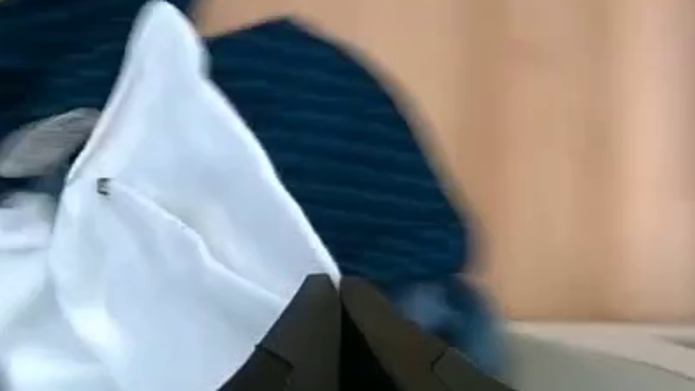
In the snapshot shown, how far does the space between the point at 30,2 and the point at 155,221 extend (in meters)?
0.162

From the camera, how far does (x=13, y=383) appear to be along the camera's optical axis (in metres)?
0.227

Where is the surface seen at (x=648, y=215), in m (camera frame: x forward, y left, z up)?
(0.448, -0.219, -0.015)

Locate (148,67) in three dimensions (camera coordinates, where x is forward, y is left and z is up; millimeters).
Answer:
(275, 98, 63)

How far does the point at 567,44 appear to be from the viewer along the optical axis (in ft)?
1.458

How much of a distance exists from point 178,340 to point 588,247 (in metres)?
0.309

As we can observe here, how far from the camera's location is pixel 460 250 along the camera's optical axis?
37.3 centimetres

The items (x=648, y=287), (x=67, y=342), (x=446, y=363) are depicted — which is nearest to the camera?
(x=446, y=363)

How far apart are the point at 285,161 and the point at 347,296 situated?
24.0 centimetres

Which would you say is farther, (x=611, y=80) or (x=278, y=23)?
(x=611, y=80)

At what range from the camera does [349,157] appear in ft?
1.186

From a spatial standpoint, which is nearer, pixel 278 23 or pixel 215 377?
pixel 215 377

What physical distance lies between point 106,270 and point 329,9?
23.3 cm

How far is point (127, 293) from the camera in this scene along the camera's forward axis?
9.56 inches

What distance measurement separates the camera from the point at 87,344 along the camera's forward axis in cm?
23.6

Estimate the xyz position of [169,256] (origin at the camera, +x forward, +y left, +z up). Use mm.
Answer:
(247, 79, -27)

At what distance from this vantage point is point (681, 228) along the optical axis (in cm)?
45.6

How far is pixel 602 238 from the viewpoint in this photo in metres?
0.434

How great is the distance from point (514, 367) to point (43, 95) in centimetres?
29.4

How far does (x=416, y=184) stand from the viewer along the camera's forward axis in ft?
1.251

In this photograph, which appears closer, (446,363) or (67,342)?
(446,363)

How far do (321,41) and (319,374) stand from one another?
0.327m

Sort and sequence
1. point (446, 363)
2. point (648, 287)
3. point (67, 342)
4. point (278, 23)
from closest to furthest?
point (446, 363) < point (67, 342) < point (278, 23) < point (648, 287)
